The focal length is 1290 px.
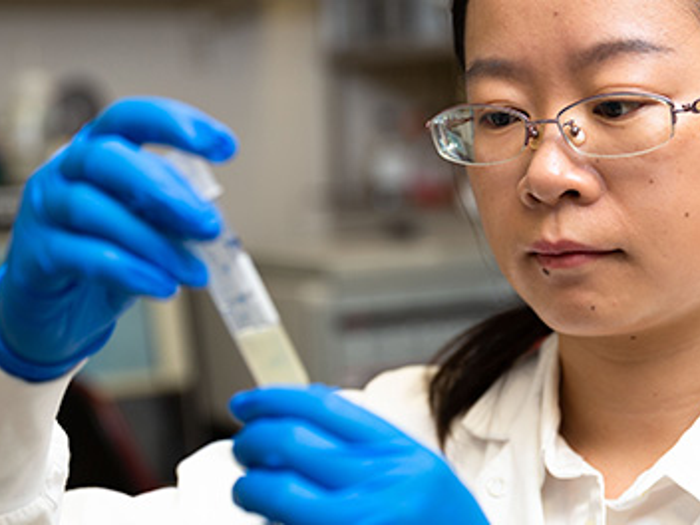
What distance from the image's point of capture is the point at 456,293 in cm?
340

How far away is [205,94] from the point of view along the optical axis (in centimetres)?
392

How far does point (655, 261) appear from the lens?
0.99 meters

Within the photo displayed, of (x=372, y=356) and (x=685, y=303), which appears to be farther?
(x=372, y=356)

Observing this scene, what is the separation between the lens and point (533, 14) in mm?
1011

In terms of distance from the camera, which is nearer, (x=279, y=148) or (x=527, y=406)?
(x=527, y=406)

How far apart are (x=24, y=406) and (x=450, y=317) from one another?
2.53m

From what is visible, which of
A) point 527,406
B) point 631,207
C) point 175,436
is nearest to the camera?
point 631,207

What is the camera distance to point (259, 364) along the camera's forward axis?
34.5 inches

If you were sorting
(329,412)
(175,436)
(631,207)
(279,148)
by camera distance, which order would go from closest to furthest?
(329,412), (631,207), (175,436), (279,148)

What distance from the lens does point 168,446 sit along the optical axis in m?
3.21

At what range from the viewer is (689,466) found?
1.04 metres

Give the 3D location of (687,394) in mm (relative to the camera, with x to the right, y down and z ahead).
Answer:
(297, 116, 1119)

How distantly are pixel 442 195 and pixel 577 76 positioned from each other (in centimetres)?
308

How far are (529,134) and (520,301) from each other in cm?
35

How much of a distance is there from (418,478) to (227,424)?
2.62 meters

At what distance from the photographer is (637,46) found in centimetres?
99

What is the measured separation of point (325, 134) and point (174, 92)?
553 mm

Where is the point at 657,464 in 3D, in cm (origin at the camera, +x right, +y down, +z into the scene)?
(25, 17, 105)

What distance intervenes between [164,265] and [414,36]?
3.08 meters

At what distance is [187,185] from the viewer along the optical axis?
0.83 meters

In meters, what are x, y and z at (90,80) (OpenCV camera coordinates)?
(-0.73, -0.51, 3.67)

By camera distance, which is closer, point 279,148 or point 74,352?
point 74,352
